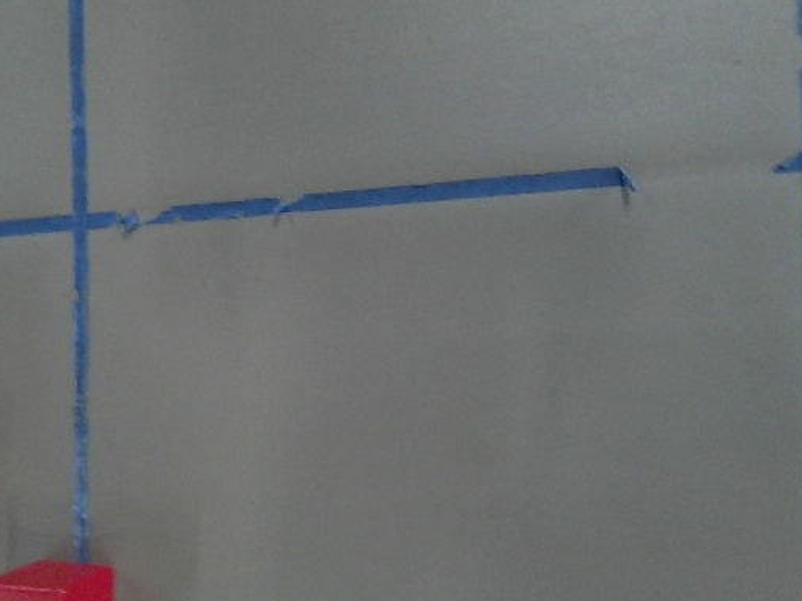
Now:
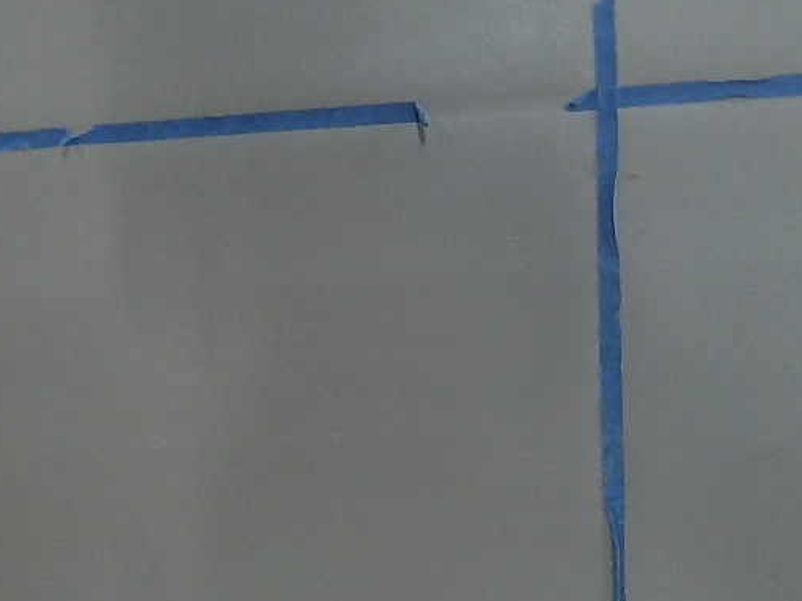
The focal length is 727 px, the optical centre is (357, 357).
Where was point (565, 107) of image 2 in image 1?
[773, 170]
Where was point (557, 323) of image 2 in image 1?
[767, 381]
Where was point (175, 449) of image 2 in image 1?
[380, 499]
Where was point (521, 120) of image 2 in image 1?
[727, 183]
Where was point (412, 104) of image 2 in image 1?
[616, 169]
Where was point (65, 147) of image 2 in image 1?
[276, 214]
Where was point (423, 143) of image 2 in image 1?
[628, 207]
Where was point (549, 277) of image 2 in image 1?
[758, 336]
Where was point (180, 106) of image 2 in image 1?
[385, 174]
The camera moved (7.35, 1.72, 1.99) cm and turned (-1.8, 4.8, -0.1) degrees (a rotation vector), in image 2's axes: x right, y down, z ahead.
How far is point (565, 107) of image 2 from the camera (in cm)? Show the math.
In image 1: (773, 170)
Lens distortion: small
Corrected for the turn = (773, 170) rotated by (1.8, -4.8, 0.1) degrees = (699, 155)
Shift in x = 699 - 565 = 134 px
Pixels from centre = 699 - 357 = 342 px
Depth = (focal length * move right - pixels from centre * move ahead) / shift = (727 * 7.35 - 342 * 1.99) / 134 = (5343.45 - 680.58) / 134 = 4662.87 / 134 = 34.8 cm
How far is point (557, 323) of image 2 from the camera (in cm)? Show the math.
In image 1: (767, 381)
Lens distortion: small
Corrected for the turn = (767, 381) rotated by (1.8, -4.8, 0.1) degrees = (690, 358)
Shift in x = 690 - 557 = 133 px
Pixels from centre = 690 - 357 = 333 px
Depth = (focal length * move right - pixels from centre * move ahead) / shift = (727 * 7.35 - 333 * 1.99) / 133 = (5343.45 - 662.67) / 133 = 4680.78 / 133 = 35.2 cm
